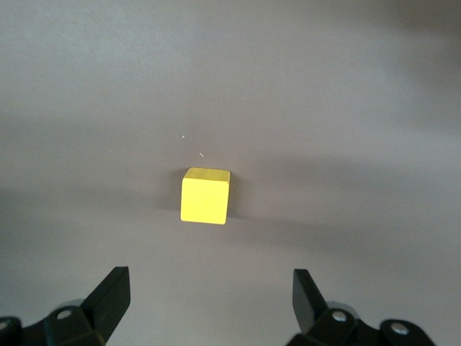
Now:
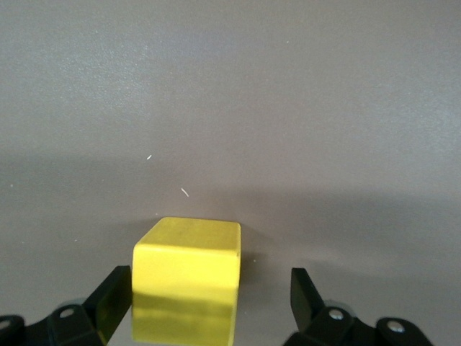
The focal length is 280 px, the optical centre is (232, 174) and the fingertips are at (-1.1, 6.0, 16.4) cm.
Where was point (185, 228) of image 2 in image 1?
[203, 172]
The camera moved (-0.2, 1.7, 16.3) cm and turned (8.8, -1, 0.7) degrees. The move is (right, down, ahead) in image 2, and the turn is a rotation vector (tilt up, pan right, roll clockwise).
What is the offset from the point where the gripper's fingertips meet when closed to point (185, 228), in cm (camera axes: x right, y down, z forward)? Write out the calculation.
Match in image 1: (203, 172)
Lens distortion: small
Corrected for the turn = (203, 172) rotated by (-8.8, 1, -0.7) degrees = (208, 216)
Disparity in x = 208 - 185 = 23 px
Pixels from centre = 208 - 232 = -24 px
Depth = (focal length × move right - pixels from centre × move ahead) / disparity = (280 × (-0.2) - (-24) × 16.3) / 23 = (-56 - (-391.2)) / 23 = 335.2 / 23 = 14.6 cm
Right of the camera = (x - centre x) × depth / focal length = (185 - 232) × 14.6 / 280 = -2.5 cm
Down from the camera = (y - centre y) × depth / focal length = (228 - 174) × 14.6 / 280 = 2.8 cm
From the fingertips = (right, down, depth) - fingertips = (-2.5, 2.8, 14.6) - (-1.1, 6.0, 16.4) = (-1.4, -3.2, -1.8) cm
Is that point where the fingertips would close? no
